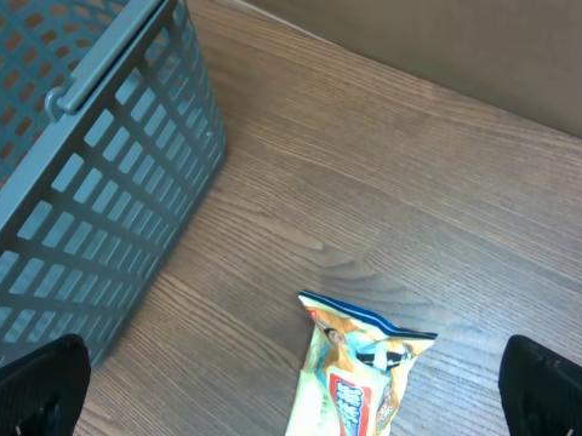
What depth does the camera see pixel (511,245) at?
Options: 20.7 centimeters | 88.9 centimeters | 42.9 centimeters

42.9 centimeters

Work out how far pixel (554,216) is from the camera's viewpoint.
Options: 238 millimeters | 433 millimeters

433 millimeters

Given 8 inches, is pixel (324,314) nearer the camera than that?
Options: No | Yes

No

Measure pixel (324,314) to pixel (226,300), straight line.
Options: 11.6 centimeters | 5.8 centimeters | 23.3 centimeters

11.6 centimeters

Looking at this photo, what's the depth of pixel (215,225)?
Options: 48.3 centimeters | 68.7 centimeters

48.3 centimeters

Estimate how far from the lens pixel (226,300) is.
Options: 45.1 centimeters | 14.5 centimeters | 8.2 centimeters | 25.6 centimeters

45.1 centimeters

